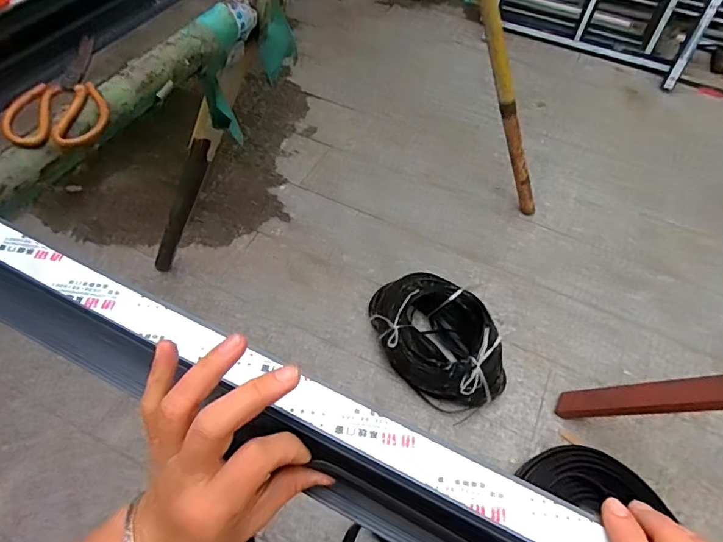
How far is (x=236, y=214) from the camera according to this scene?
6.028ft

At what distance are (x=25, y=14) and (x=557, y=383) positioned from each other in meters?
1.575

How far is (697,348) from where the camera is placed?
164.7cm

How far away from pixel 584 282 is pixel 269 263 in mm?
1192

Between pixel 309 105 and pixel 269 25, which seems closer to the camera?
pixel 269 25

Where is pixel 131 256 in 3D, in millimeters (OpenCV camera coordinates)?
(-819, -53, 1674)

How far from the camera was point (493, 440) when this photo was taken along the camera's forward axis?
1.413m

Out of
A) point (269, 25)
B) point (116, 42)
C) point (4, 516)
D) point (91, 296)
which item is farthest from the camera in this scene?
point (4, 516)

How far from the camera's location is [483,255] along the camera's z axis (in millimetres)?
1821

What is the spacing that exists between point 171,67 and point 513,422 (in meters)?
1.319

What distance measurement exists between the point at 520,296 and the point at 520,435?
512 millimetres

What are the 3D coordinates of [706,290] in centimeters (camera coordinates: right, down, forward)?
(132.7, 7.6, 180.3)

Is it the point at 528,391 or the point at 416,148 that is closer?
the point at 528,391

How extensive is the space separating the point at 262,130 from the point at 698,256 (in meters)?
1.926

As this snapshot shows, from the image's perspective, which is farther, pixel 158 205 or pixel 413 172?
pixel 413 172

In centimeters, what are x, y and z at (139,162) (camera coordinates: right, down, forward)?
(-88.4, -43.3, 186.7)

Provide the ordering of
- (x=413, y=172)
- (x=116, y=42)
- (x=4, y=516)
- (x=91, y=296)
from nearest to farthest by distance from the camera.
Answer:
(x=91, y=296) < (x=116, y=42) < (x=4, y=516) < (x=413, y=172)

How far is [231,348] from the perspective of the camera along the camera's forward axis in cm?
25.4

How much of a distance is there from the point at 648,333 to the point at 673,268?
0.364 metres

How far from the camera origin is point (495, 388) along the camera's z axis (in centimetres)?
144.5

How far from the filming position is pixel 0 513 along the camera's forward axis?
4.057 ft

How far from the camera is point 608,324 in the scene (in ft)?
5.533

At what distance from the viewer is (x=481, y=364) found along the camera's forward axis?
1.399 metres
